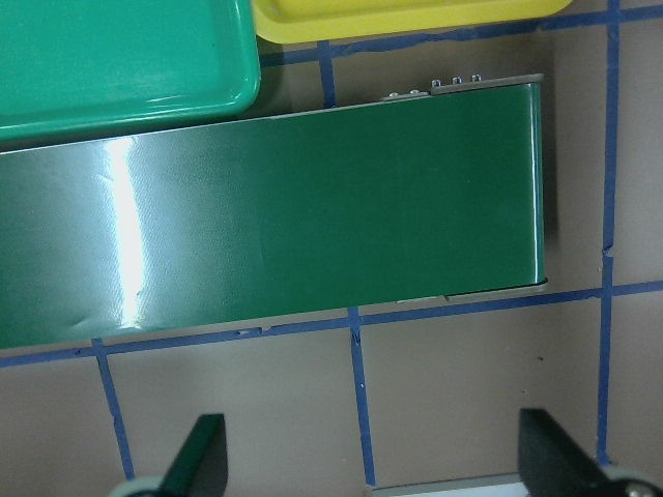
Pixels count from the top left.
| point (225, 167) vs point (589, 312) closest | point (225, 167) |
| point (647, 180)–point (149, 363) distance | 19.1 in |
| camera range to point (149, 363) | 18.2 in |
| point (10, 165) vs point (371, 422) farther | point (371, 422) |
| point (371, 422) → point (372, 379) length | 1.9 in |
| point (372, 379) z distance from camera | 18.5 in |
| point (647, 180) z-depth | 16.6 in |
